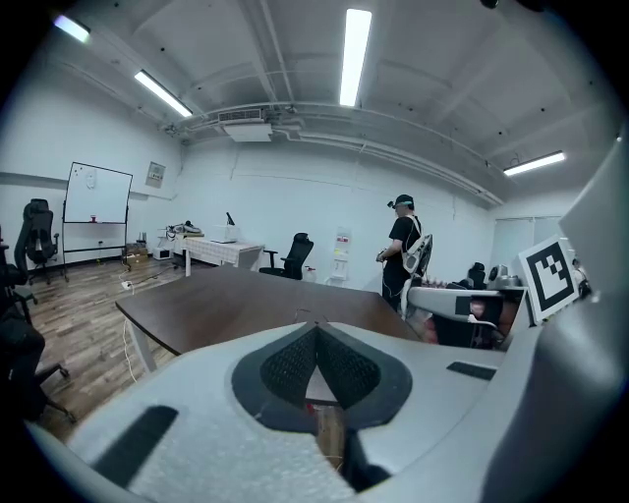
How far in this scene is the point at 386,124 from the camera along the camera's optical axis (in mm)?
2098

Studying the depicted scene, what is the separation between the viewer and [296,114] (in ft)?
6.905

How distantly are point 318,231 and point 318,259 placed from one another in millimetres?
537

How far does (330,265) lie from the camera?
2725mm

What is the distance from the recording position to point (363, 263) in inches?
107.99

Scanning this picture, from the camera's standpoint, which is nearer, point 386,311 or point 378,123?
point 386,311

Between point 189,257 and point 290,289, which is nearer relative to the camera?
point 290,289

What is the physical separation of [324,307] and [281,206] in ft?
8.092

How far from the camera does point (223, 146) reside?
9.136 ft

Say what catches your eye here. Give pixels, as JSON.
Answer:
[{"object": "glasses", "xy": [311, 313]}]

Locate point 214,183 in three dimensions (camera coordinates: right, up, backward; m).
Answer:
(-2.267, 1.481, -2.843)

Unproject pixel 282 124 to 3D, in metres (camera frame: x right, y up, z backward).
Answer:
(-0.570, 2.195, -2.144)

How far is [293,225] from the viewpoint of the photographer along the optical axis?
2.795 m

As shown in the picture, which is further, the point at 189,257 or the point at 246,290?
the point at 189,257

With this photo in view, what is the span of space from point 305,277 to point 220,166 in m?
3.111

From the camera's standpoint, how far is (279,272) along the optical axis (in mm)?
2185

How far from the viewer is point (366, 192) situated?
2699 mm

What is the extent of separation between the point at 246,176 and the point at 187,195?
5.605ft
